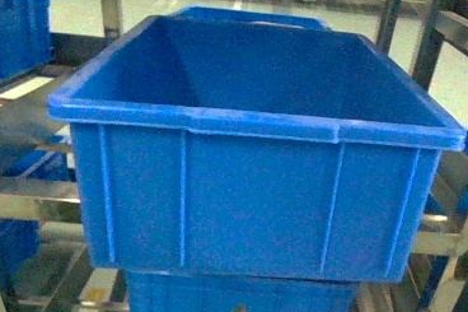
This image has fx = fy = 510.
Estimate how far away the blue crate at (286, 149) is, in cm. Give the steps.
True span ≈ 31.6 cm
Opposite edges: (72, 140), (438, 156)
Span in the image = √((438 − 72)² + (156 − 140)²) = 366 px
Distance = focal length × true span ÷ span in the image = 510 × 31.6 ÷ 366 = 44.0 cm
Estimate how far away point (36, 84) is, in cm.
122.9
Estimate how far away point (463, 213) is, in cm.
66.3
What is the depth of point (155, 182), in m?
0.448
